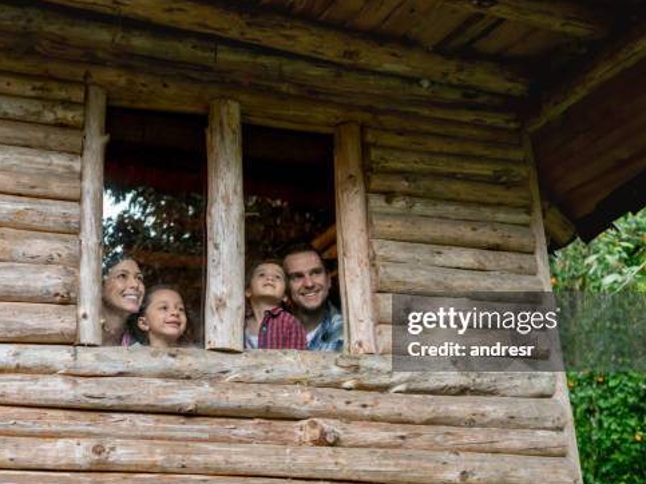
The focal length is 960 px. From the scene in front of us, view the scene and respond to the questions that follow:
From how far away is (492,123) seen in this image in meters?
6.36

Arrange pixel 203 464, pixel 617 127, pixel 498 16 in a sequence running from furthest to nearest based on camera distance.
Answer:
pixel 617 127
pixel 498 16
pixel 203 464

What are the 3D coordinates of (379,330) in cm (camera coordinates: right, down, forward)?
(32, 50, 540)

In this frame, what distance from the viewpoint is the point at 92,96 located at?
532cm

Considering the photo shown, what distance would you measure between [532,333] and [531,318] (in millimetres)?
96

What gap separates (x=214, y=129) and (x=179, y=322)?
115 centimetres

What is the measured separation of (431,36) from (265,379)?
2.42 metres

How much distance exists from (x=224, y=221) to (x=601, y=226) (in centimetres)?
320

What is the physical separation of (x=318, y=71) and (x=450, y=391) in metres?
2.07

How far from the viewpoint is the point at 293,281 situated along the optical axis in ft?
19.3

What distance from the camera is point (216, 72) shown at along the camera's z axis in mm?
5662

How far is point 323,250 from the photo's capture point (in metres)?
6.27

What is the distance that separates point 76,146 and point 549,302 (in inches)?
117

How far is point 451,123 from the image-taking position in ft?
20.5

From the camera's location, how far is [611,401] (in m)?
11.3

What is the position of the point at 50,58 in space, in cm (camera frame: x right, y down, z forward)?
(-152, -102, 530)

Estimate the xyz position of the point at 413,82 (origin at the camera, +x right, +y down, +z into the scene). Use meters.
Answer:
(0.58, -1.03, 6.14)

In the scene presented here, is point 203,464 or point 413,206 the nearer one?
point 203,464

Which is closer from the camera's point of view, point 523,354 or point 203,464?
point 203,464

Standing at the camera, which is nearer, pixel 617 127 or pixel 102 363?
pixel 102 363

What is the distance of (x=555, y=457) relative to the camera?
17.8 ft

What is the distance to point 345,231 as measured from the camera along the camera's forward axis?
5.64 metres

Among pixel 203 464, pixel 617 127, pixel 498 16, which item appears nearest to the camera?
pixel 203 464
